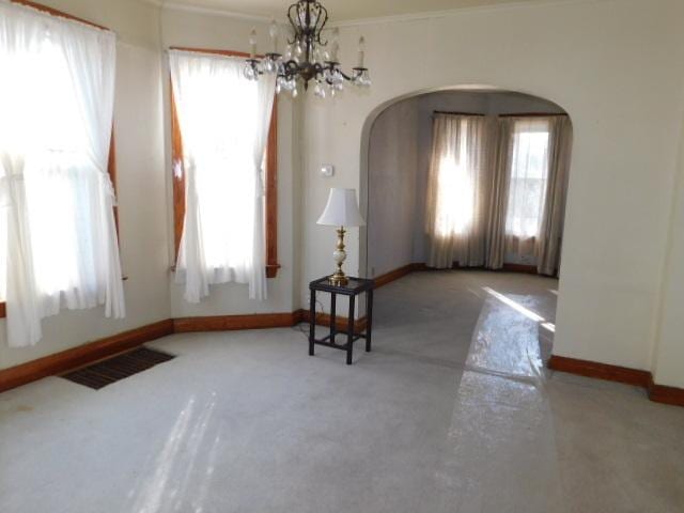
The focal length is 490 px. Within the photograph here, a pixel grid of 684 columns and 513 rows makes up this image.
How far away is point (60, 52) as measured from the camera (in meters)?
3.29

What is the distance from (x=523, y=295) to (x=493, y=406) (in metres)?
3.37

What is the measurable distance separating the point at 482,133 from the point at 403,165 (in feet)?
4.71

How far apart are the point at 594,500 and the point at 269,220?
3271mm

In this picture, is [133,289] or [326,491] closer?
[326,491]

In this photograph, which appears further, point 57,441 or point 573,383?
point 573,383

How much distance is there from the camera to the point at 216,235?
14.3 ft

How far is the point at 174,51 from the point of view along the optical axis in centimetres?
406

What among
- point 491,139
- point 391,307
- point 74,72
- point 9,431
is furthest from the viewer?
point 491,139

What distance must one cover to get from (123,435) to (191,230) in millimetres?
1920

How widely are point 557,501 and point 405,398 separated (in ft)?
3.92

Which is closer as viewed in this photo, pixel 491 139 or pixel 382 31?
pixel 382 31

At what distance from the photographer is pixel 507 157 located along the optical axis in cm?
753

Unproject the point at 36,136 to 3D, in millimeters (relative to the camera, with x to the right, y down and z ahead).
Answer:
(-2012, -793, 3234)

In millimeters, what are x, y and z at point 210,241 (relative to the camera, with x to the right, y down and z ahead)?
(-1169, -137, 4344)

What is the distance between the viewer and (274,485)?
2352mm

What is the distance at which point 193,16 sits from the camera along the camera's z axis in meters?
4.11

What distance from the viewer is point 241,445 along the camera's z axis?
8.82 feet

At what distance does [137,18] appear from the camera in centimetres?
389

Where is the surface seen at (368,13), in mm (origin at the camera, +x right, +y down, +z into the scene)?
(216, -2008, 4051)

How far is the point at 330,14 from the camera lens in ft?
13.5

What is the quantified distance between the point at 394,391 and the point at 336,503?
1.26 m

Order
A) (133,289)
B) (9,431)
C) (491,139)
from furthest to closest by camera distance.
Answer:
(491,139) → (133,289) → (9,431)
